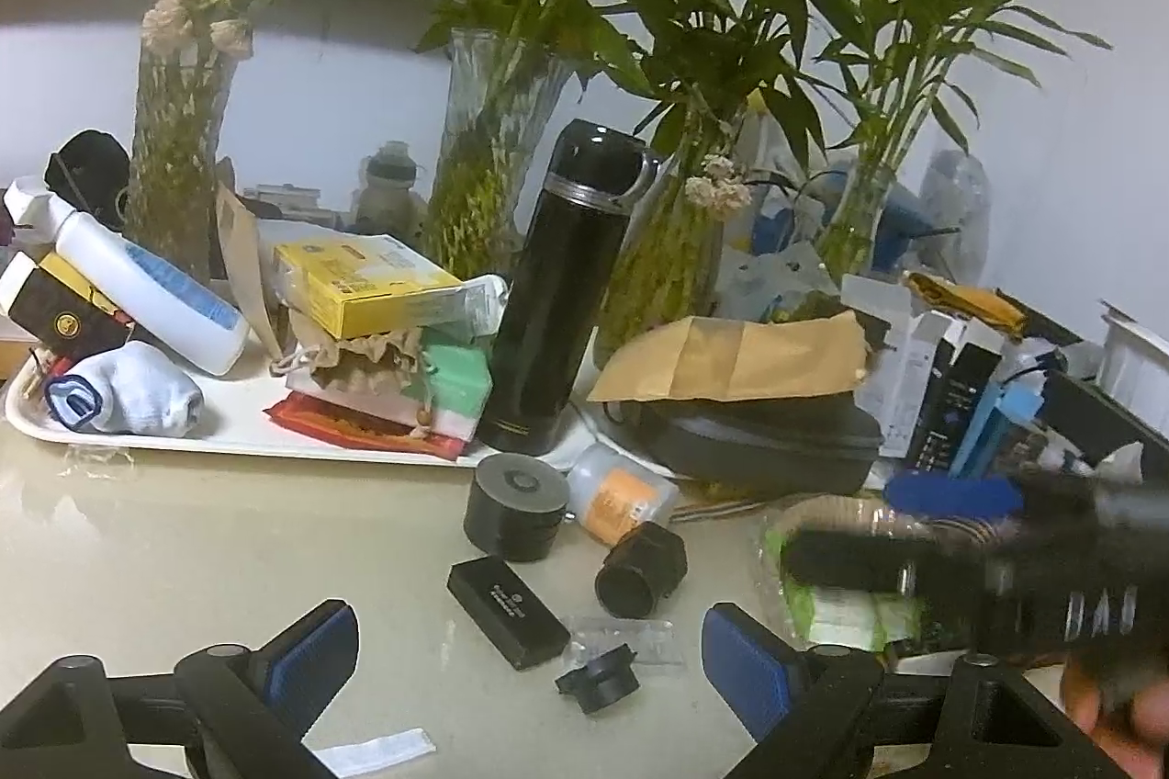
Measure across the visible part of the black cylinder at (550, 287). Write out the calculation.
Physical size ≈ 6.3 cm
Edge pixels: (513, 275), (600, 304)
Size in pixels = √((600 - 513)² + (304 - 275)²) = 92 px
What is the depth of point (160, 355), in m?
0.395
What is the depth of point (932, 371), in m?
0.631
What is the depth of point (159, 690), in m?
0.085
